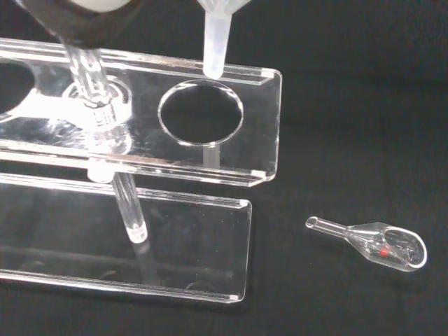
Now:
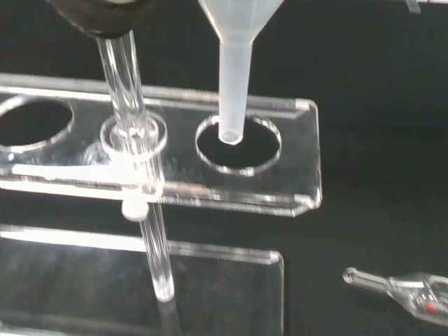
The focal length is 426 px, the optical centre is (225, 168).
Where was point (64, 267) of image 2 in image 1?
[41, 209]
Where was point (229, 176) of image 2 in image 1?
[190, 147]
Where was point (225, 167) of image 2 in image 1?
[186, 141]
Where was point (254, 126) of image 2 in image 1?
[218, 93]
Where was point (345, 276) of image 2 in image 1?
[307, 223]
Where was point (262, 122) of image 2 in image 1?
[226, 90]
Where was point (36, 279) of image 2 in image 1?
[15, 220]
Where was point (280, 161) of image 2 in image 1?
[240, 134]
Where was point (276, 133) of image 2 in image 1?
[239, 103]
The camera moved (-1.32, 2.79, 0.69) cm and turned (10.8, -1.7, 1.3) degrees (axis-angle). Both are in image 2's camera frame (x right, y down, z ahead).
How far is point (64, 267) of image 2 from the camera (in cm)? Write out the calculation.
Same point in image 1: (41, 209)
Lens distortion: small
With the camera's turn undone = (41, 209) rotated by (-10.8, 1.7, -1.3) degrees = (51, 296)
Parallax in y = 296 - 267 = 29 px
Pixels from centre = 296 - 168 = 128 px
Depth = (focal length × move down - pixels from centre × move ahead) / parallax = (426 × 2.79 - 128 × 0.69) / 29 = (1188.54 - 88.32) / 29 = 1100.22 / 29 = 37.9 cm
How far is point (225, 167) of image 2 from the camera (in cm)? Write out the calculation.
Same point in image 1: (186, 141)
Lens distortion: small
With the camera's turn undone = (186, 141) rotated by (-10.8, 1.7, -1.3) degrees = (199, 222)
Parallax in y = 222 - 167 = 55 px
Pixels from centre = 222 - 168 = 54 px
Depth = (focal length × move down - pixels from centre × move ahead) / parallax = (426 × 2.79 - 54 × 0.69) / 55 = (1188.54 - 37.26) / 55 = 1151.28 / 55 = 20.9 cm
